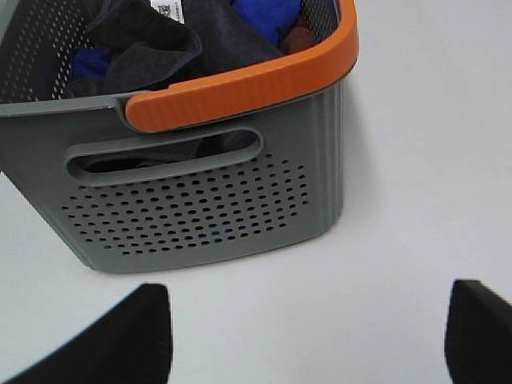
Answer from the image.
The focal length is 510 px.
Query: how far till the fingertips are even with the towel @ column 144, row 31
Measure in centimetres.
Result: 35.2 centimetres from the fingertips.
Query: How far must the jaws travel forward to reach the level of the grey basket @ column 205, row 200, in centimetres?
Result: About 23.1 centimetres.
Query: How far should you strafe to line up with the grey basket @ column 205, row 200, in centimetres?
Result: 6.8 centimetres to the left.
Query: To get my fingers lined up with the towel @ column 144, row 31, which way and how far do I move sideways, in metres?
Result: Approximately 0.132 metres to the left.
